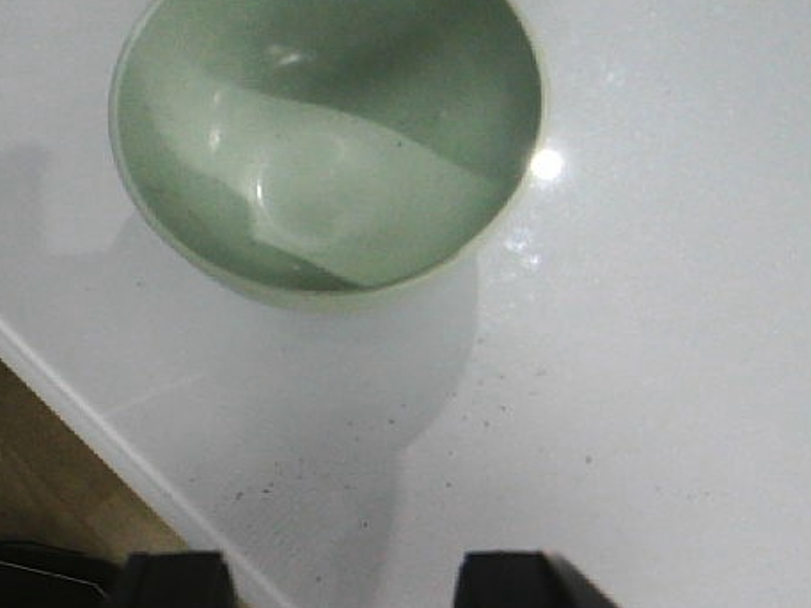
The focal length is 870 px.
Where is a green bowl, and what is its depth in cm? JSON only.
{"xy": [320, 133], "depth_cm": 31.8}
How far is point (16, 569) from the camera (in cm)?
99.6
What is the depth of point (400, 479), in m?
0.295
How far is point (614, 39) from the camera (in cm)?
34.3
